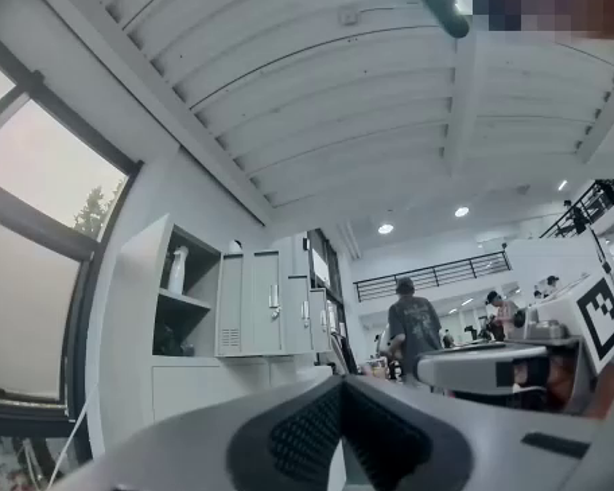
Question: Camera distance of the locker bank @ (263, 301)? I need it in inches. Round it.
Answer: 30 inches

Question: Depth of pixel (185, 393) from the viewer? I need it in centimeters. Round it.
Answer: 47 centimeters

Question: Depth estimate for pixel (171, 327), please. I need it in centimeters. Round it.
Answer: 81 centimeters

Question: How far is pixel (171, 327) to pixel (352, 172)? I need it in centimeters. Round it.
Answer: 181 centimeters

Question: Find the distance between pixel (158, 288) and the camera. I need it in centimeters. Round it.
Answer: 54 centimeters

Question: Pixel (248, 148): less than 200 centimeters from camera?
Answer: yes

